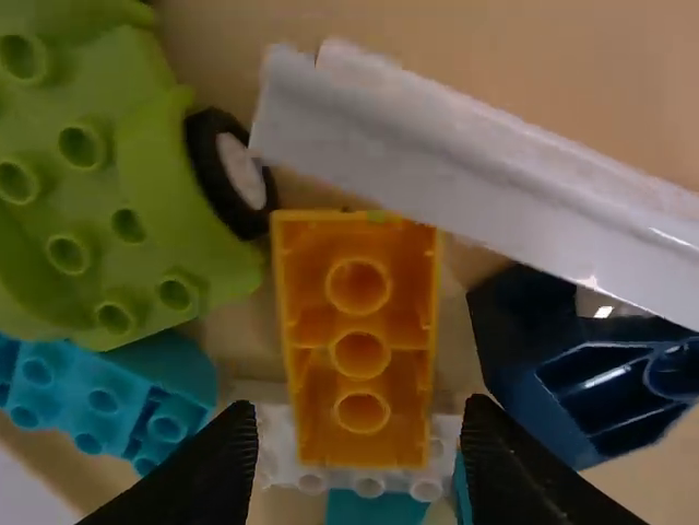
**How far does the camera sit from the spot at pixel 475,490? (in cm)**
~8.6 cm

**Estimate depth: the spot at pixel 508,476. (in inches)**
~2.7 in

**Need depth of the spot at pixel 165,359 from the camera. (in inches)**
~4.3 in

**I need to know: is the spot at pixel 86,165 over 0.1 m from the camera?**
no

